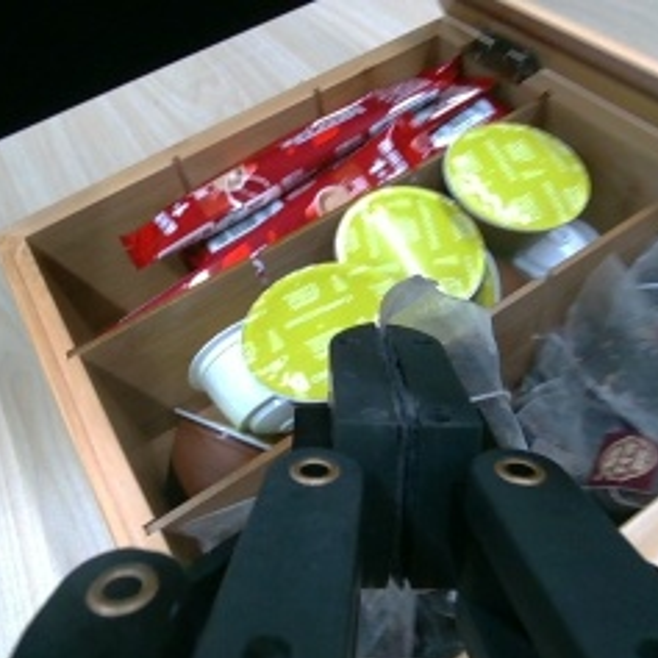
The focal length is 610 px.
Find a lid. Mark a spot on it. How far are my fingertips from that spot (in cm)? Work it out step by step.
Where the fingertips would meet: at (374, 368), depth: about 11.2 cm
Lid: at (406, 231), depth: about 21.4 cm
Ahead = object depth - fingertip depth = 21.4 - 11.2 = 10.2 cm
Right of the fingertips: about 2.0 cm
Down from the fingertips: about -4.2 cm
Straight-line distance = sqrt(ahead^2 + right^2 + down^2) = sqrt(10.2^2 + 2.0^2 + (-4.2)^2) = 11.2 cm
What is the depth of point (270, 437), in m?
0.219
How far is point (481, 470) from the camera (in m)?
0.071
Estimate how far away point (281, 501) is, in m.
0.065
